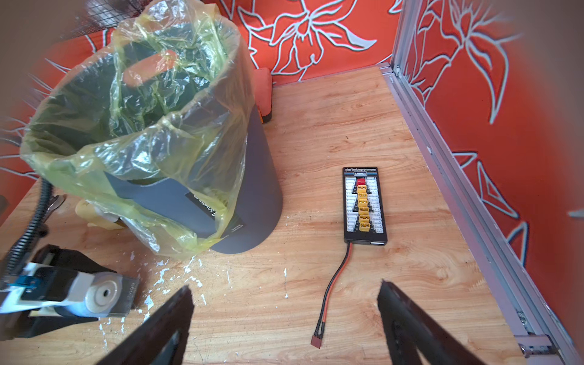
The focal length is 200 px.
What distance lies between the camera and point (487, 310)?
0.276 m

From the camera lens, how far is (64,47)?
1.929ft

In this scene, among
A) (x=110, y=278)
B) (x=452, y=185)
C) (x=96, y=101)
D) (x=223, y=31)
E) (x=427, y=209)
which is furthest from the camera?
(x=452, y=185)

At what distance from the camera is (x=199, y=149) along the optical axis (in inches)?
7.26

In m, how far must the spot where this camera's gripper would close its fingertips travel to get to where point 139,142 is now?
0.139

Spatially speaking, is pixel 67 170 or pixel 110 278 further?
pixel 110 278

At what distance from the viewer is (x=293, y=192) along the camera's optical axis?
435 millimetres

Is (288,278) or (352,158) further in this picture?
(352,158)

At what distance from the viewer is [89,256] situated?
1.487ft

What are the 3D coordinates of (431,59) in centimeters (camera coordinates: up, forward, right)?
(26.4, 49.0, 35.0)

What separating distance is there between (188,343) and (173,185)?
27.4 cm

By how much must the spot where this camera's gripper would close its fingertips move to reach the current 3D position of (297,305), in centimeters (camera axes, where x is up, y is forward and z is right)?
(-13.8, 22.8, 1.9)

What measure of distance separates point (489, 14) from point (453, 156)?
0.242m

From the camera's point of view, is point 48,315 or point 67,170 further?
point 48,315

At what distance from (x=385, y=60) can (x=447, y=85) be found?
0.241m

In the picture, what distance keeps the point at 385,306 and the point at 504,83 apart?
0.429 meters

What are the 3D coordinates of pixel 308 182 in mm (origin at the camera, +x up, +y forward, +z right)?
(-10, 441, 49)

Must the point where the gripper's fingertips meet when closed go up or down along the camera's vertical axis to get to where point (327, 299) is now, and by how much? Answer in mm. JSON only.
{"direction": "down", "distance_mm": 126}

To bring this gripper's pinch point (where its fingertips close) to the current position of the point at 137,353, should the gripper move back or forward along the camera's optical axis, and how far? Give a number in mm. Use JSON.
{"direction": "back", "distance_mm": 32}

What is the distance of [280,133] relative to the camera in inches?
21.15

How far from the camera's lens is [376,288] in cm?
31.5

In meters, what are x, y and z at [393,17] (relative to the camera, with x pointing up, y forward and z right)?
(0.403, 0.549, 0.290)

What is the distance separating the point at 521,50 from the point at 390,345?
1.429 feet

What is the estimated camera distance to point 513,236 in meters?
0.340

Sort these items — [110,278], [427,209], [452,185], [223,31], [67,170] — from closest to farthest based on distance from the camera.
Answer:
[67,170] → [223,31] → [110,278] → [427,209] → [452,185]

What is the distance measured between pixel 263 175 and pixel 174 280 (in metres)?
0.265

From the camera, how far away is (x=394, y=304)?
0.283 feet
